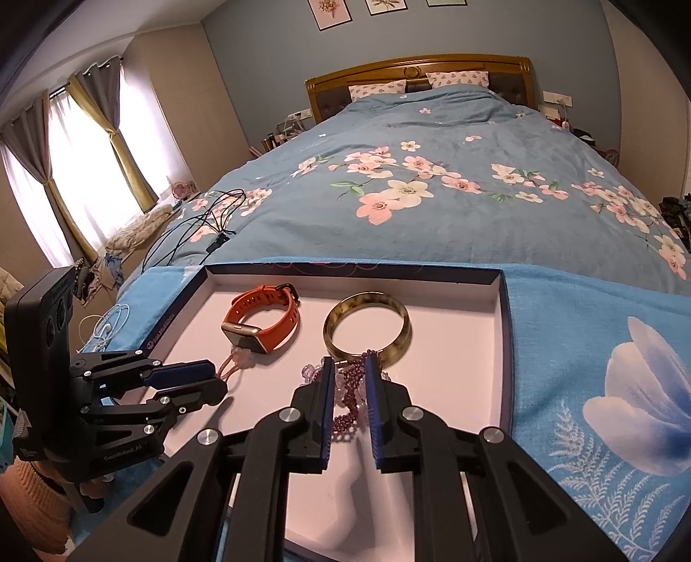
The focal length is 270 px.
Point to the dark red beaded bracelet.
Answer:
(348, 402)

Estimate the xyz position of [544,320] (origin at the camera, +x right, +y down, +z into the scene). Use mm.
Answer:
(137, 15, 147)

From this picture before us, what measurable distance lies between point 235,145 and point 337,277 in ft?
9.278

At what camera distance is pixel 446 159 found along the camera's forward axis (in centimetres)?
61.1

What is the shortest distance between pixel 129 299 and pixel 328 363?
1.483 ft

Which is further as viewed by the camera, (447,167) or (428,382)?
(447,167)

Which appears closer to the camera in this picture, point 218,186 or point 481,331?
point 481,331

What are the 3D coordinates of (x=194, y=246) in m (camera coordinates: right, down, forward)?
(-0.437, -0.151, 0.660)

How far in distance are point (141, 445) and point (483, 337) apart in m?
0.216

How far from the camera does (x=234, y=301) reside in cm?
22.9

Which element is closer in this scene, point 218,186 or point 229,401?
point 229,401

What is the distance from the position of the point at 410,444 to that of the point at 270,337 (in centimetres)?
14.6

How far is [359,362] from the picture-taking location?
153mm

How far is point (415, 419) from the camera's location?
71 mm

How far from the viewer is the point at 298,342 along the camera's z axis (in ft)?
0.651

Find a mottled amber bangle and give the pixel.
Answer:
[367, 324]

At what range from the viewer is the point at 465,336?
16.4cm

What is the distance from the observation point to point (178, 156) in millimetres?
1767

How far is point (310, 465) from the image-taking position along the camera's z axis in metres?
0.061
